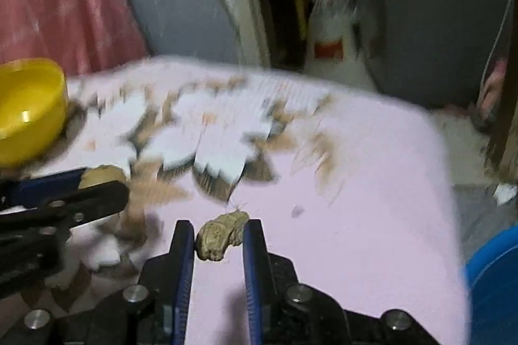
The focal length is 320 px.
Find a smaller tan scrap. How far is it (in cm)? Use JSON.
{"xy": [221, 238], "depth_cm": 12.3}
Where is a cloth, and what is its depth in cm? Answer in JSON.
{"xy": [353, 238], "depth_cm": 16.7}
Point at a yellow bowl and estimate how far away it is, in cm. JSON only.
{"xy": [10, 111], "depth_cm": 34.7}
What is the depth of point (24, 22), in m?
0.384
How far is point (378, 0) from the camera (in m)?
0.871
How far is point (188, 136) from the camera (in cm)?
26.3
